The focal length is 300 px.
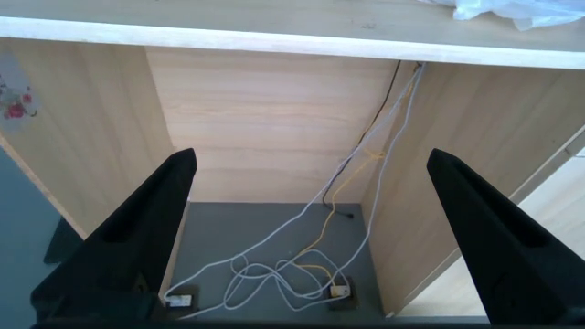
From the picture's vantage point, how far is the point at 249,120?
1042 mm

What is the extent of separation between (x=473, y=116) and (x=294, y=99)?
0.510 meters

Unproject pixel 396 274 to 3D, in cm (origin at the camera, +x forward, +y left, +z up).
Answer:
(105.0, -34.9, -34.7)

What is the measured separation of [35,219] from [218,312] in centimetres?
80.2

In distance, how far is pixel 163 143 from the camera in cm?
100.7

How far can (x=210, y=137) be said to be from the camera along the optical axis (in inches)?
42.92

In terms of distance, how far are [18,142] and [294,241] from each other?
3.250 feet

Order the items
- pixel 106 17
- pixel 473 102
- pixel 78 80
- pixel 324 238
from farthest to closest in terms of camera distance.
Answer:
pixel 324 238
pixel 473 102
pixel 78 80
pixel 106 17

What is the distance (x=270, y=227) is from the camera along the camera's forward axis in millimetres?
1315

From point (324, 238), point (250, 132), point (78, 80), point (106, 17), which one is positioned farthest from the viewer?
point (324, 238)

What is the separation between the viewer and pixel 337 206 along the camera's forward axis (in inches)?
54.77

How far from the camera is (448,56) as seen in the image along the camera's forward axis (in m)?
0.298

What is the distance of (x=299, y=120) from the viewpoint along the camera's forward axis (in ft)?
3.446

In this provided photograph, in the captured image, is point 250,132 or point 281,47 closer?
point 281,47

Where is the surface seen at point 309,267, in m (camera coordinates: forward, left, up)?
(1.218, -0.063, -0.374)

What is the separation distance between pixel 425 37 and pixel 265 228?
1.101 metres

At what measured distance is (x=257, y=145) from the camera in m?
1.128

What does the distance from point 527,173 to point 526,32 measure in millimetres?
304

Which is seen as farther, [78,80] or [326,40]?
[78,80]

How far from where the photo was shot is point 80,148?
1.906 ft

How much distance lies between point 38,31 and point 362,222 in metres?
1.248

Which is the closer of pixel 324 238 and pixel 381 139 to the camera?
pixel 381 139

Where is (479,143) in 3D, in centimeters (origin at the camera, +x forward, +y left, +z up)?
(66.3, -40.0, 6.3)
